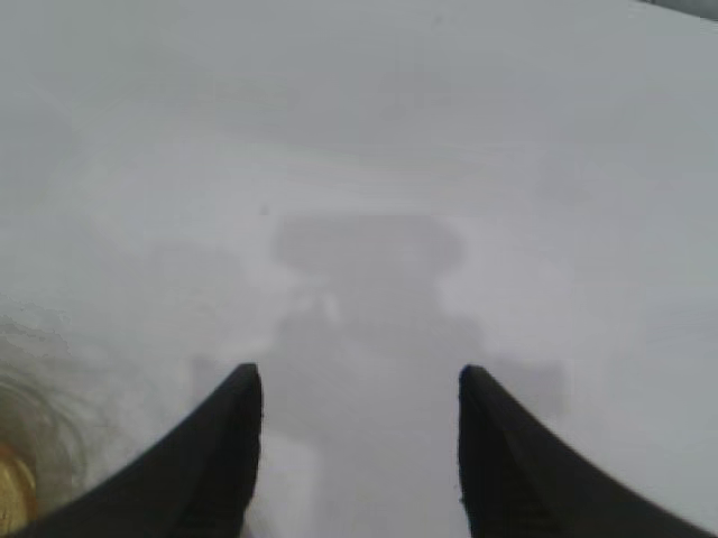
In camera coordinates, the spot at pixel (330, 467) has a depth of 10.7 inches.
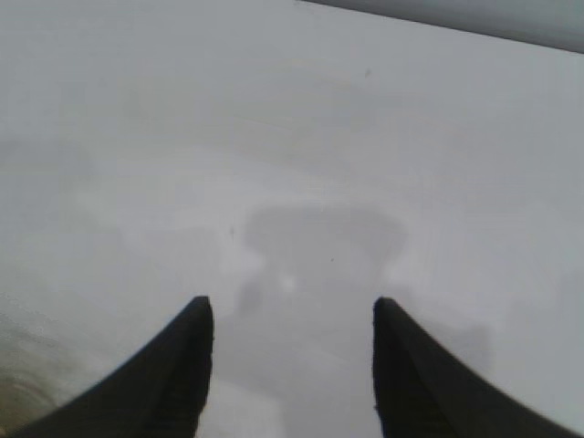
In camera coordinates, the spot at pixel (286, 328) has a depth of 10.7 inches.
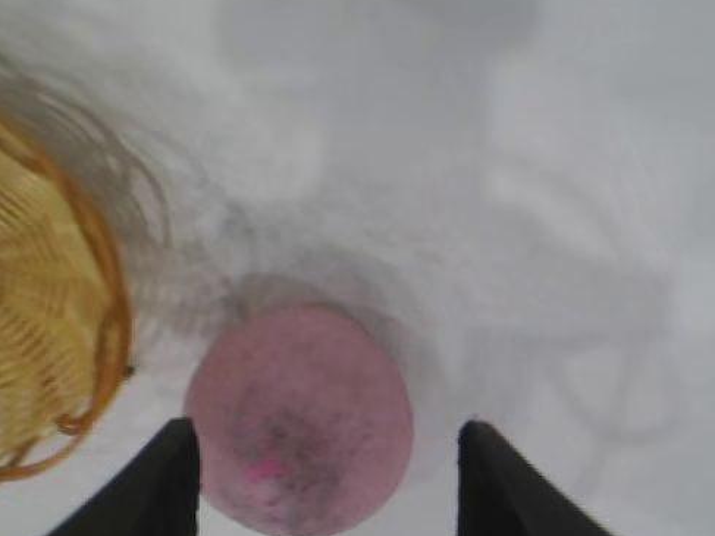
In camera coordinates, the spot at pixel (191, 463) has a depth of 4.4 inches.
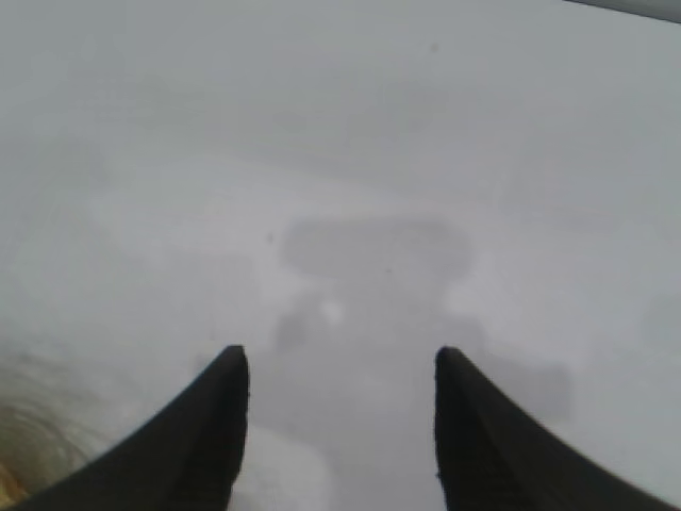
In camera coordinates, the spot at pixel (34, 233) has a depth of 11.6 inches.
